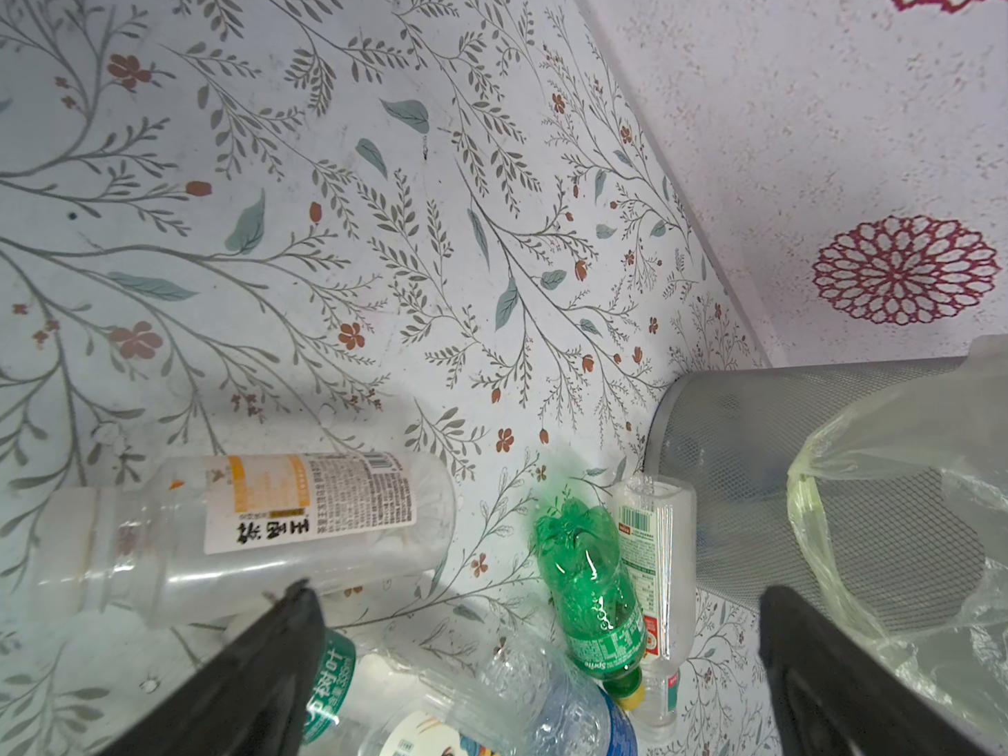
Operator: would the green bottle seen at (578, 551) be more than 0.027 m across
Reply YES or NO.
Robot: YES
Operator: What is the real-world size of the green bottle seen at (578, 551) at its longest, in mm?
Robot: 163
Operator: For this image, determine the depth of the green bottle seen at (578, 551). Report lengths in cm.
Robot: 31.4
